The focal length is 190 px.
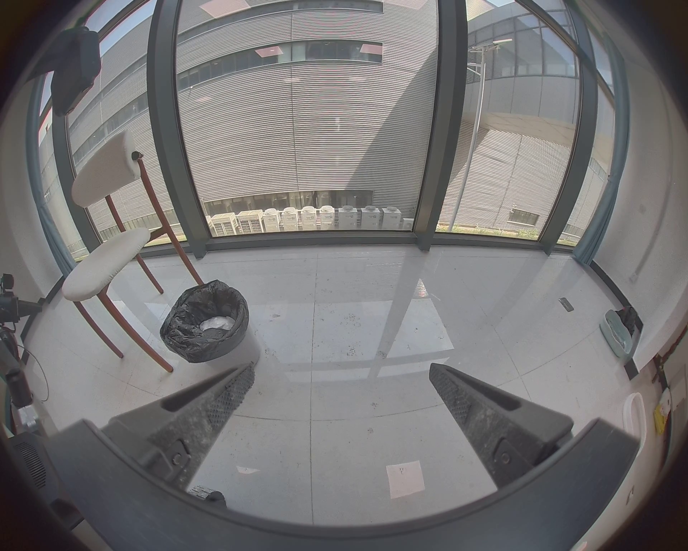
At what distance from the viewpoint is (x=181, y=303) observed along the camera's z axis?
0.449m

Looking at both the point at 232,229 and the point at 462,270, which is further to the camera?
the point at 232,229

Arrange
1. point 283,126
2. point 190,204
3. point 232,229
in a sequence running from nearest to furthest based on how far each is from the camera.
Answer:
1. point 283,126
2. point 190,204
3. point 232,229

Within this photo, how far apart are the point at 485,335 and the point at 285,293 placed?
919mm

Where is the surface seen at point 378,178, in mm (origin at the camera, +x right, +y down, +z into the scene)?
(202, -577, 998)

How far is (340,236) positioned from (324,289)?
425 mm

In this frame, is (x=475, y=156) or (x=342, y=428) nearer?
(x=342, y=428)

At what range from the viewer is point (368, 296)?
0.841 m

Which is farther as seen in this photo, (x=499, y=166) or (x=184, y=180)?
(x=499, y=166)

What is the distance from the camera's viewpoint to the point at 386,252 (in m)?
1.120

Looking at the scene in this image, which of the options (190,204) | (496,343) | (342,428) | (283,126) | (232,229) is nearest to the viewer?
(342,428)

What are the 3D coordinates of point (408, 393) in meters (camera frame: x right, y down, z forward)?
(0.208, 0.370, 0.518)

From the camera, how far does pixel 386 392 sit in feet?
1.727

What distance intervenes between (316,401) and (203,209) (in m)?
1.288

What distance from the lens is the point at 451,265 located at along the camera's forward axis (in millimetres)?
1034

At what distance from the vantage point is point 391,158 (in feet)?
3.019

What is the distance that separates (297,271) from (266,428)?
71.8 cm

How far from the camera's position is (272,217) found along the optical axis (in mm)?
1115

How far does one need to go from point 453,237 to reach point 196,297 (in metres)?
1.459

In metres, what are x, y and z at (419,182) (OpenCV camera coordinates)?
(0.467, -0.582, 1.016)

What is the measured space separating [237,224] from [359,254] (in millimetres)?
832

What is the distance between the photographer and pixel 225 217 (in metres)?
1.076

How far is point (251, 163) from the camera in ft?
2.875
